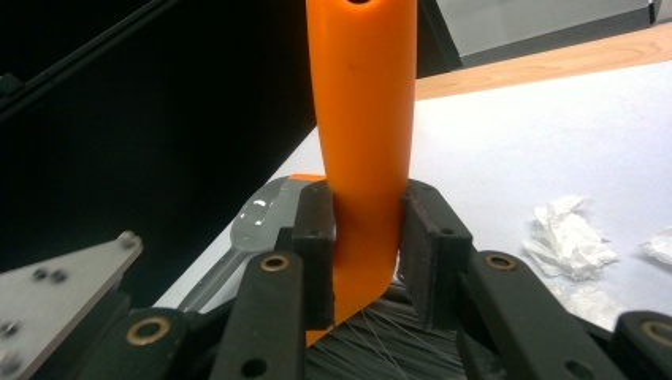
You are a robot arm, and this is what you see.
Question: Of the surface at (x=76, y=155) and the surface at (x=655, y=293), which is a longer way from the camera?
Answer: surface at (x=76, y=155)

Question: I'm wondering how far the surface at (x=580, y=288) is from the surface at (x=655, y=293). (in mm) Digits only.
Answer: 32

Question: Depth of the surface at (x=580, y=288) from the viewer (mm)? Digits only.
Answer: 197

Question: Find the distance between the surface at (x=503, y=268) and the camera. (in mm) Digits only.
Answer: 70

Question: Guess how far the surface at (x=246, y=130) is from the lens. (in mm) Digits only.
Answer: 818

